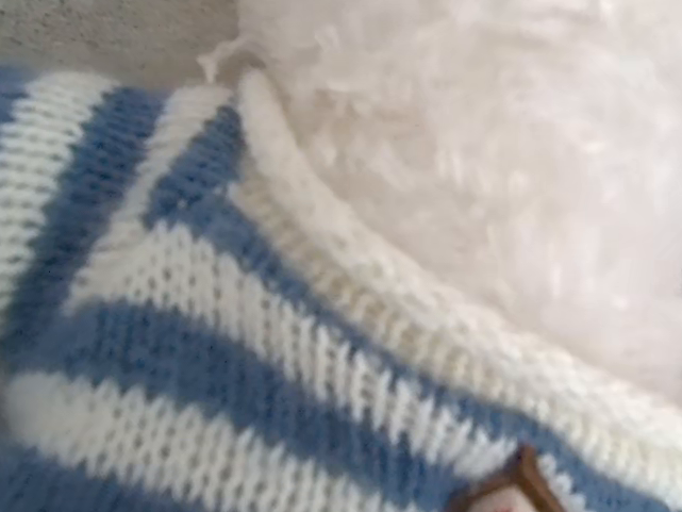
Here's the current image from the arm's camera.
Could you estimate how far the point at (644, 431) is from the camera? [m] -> 0.082
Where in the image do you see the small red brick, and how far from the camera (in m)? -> Not found
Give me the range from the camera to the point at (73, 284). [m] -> 0.091
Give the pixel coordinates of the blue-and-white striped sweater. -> (159, 429)
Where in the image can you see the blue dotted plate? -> Not visible
